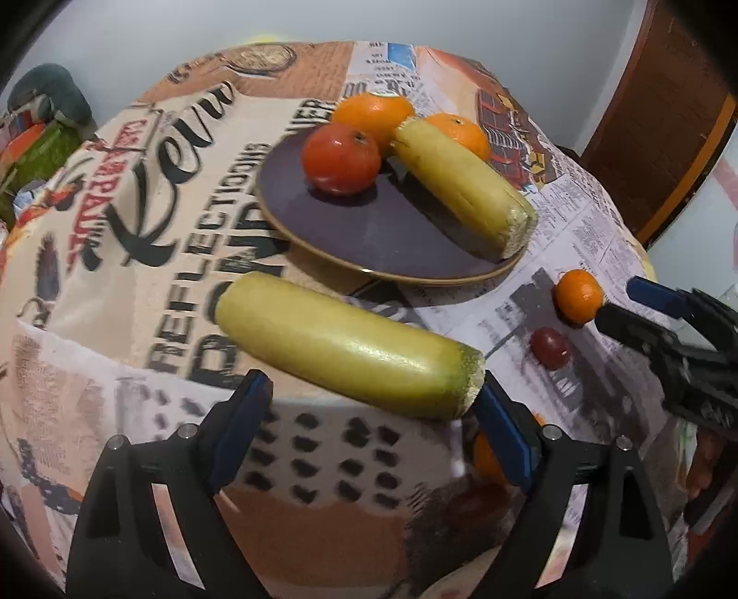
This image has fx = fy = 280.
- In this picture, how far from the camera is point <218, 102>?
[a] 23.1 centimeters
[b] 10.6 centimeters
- a
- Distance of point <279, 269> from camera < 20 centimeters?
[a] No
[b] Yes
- b
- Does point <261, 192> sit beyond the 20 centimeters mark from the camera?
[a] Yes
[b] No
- b
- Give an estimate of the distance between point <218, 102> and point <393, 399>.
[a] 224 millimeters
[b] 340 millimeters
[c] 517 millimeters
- b
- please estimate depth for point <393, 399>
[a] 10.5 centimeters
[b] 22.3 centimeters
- a
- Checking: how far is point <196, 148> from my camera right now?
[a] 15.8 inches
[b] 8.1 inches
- b
